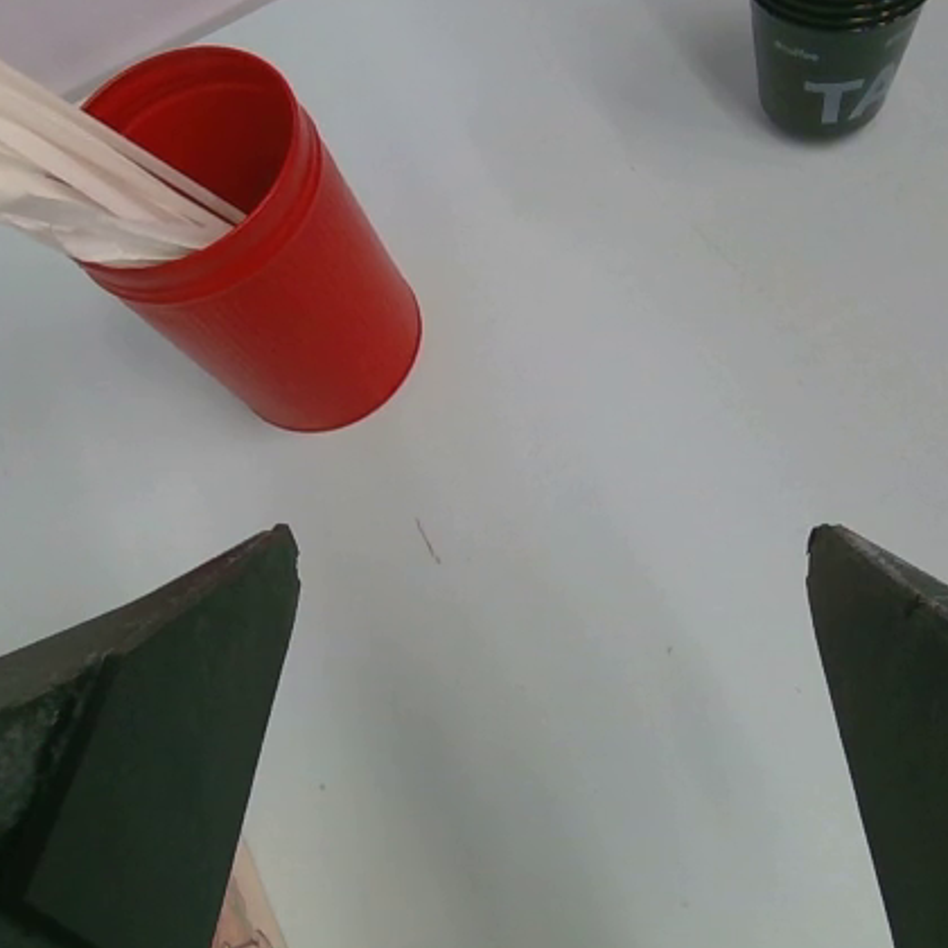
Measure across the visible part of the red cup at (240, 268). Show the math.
Actual size ≈ 18.0 cm
Endpoints: (123, 72), (334, 427)
Size in pixels = sqrt((334 - 123)^2 + (427 - 72)^2) = 413 px
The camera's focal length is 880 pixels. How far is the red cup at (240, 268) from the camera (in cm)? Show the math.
Depth = focal length * actual size / size in pixels = 880 * 18.0 / 413 = 38.4 cm
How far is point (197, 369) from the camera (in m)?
0.482
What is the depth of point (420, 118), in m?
0.522
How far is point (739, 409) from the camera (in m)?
0.424
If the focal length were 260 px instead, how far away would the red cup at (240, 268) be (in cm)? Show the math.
Depth = focal length * actual size / size in pixels = 260 * 18.0 / 413 = 11.3 cm
